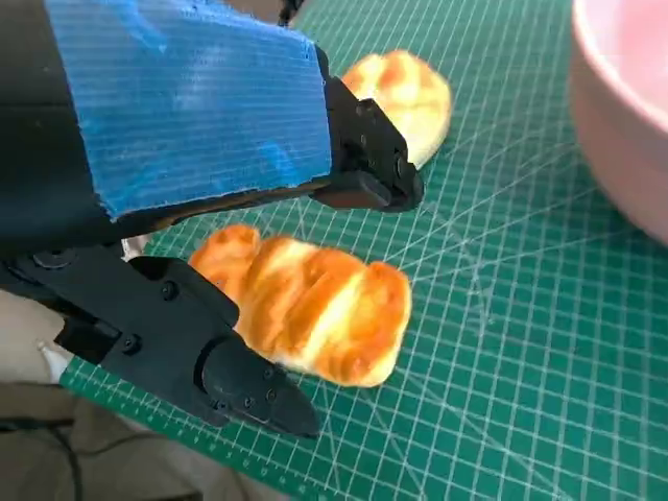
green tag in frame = No
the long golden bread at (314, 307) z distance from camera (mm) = 163
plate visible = No
